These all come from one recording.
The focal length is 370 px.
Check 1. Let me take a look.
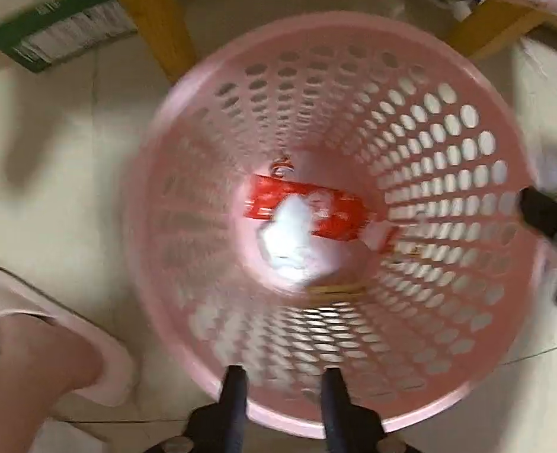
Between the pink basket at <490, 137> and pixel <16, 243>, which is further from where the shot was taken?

I'd go with pixel <16, 243>.

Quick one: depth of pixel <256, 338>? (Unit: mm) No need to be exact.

It's about 258 millimeters away.

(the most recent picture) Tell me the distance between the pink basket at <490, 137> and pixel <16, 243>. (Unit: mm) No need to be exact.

They're about 496 millimeters apart.

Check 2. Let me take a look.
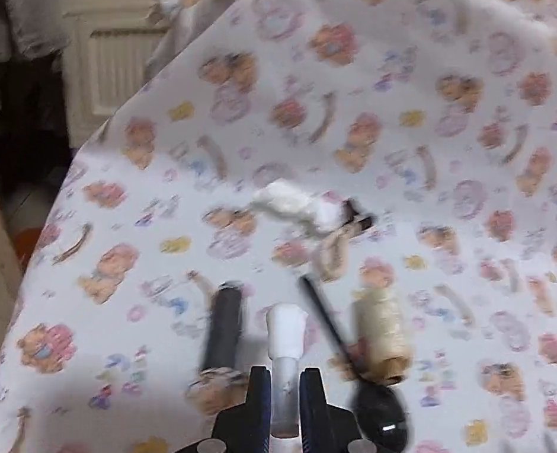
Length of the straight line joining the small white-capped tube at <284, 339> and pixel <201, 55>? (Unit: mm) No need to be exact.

186 millimeters or so.

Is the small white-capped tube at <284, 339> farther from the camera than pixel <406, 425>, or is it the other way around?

Looks like pixel <406, 425>.

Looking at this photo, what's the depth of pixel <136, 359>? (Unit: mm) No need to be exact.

Pixel <136, 359> sits about 160 millimeters away.

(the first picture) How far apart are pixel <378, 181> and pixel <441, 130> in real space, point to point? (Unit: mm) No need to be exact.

roughly 135 millimeters

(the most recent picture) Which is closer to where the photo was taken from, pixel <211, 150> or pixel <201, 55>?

The closer one is pixel <201, 55>.

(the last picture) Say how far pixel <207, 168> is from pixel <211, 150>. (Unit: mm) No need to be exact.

About 15 millimeters.

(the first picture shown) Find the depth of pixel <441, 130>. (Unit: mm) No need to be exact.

242 millimeters or so.

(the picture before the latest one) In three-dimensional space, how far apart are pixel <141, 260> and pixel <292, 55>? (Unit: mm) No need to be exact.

Best guess: 144 millimeters.

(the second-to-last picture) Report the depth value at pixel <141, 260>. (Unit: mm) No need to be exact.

It's roughly 170 millimeters from the lens.

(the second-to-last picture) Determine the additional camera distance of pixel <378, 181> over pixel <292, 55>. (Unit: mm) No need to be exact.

About 172 millimeters.

